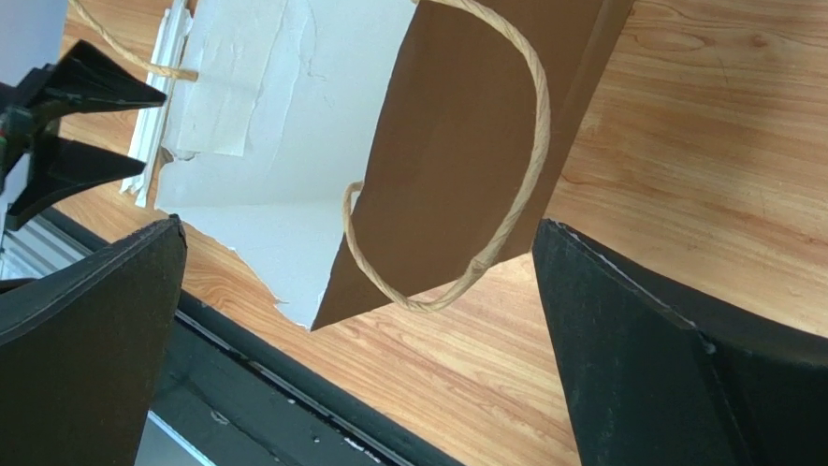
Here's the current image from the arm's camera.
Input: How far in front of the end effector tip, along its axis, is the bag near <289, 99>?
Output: 16.6 centimeters
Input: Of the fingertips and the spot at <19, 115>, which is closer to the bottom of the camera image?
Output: The fingertips
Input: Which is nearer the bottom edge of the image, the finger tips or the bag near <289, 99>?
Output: The finger tips
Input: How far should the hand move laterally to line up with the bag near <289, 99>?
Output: Left 4.0 centimeters
